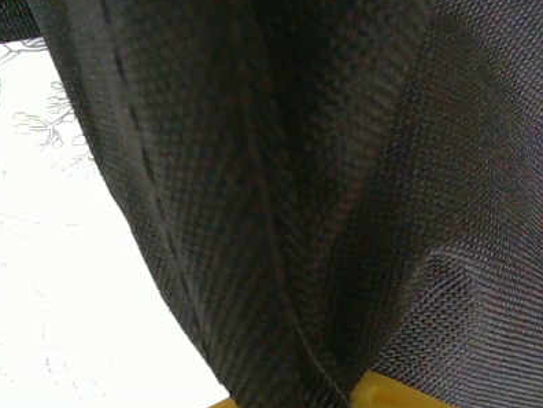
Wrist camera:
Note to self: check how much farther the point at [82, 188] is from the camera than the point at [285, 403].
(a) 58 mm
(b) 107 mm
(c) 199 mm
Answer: b
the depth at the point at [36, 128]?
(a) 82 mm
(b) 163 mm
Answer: b
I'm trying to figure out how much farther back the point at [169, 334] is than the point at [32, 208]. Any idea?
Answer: 29 mm
